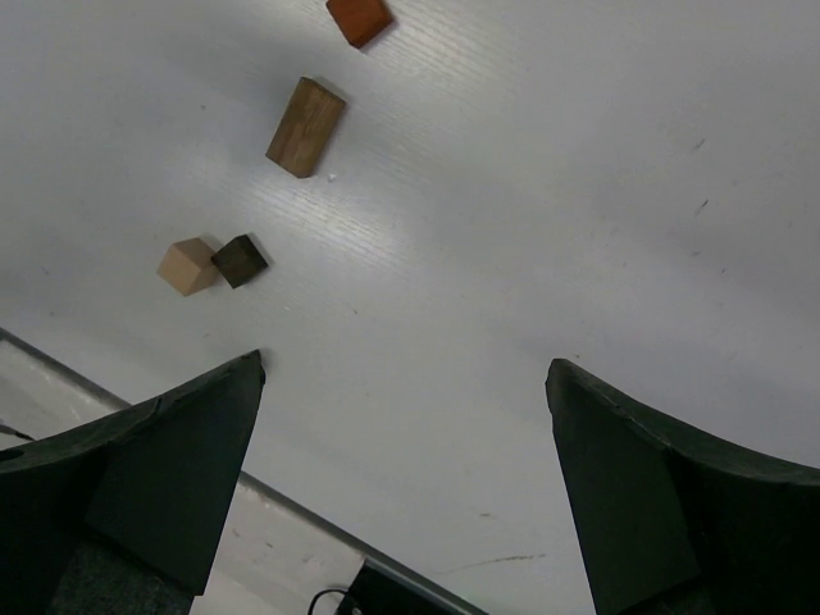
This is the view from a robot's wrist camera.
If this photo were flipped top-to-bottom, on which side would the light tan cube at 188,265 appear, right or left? Left.
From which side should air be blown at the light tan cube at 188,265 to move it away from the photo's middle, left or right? Right.
